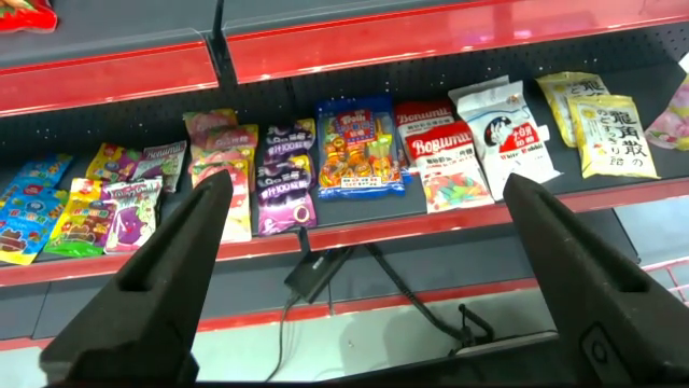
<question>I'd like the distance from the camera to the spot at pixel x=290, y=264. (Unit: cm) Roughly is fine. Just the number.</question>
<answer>99</answer>
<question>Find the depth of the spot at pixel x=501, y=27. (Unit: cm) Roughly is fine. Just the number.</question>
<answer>30</answer>
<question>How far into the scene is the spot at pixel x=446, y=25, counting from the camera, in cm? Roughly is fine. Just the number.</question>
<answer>30</answer>
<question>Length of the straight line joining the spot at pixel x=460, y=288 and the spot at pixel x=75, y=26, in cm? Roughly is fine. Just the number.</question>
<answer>94</answer>
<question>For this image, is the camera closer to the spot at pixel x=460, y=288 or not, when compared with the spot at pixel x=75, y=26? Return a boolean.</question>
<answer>False</answer>
